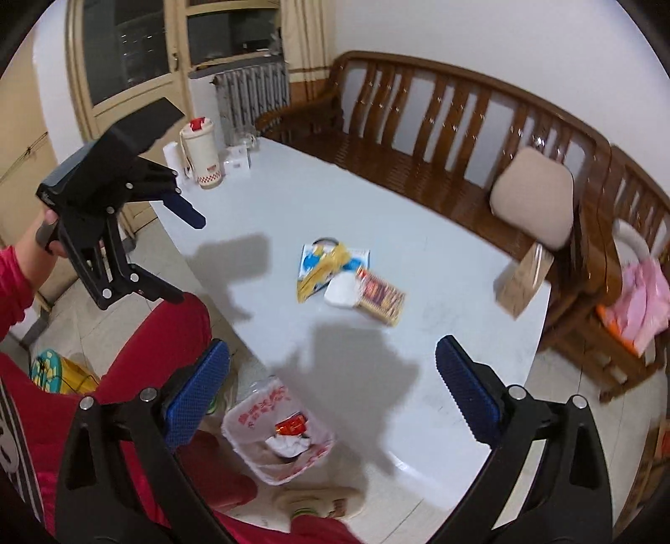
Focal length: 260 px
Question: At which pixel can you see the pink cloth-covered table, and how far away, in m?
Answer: I'd need a view that shows the pink cloth-covered table, and this one doesn't.

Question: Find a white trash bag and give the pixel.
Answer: column 279, row 435

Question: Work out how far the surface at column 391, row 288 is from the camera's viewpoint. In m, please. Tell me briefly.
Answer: Estimated at 0.387 meters.

